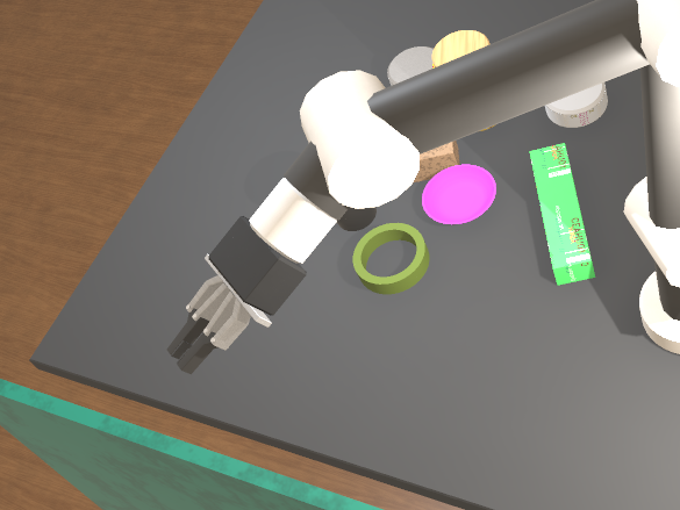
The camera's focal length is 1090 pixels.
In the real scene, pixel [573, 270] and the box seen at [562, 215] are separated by 8 centimeters, point to point.
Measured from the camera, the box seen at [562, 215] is 136 centimeters away.
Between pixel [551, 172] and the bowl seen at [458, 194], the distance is 14 centimeters.
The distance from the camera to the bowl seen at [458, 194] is 148 centimeters.
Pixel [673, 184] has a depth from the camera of 104 centimeters.
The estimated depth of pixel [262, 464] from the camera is 223 centimeters.
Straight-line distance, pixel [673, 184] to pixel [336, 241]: 57 centimeters.
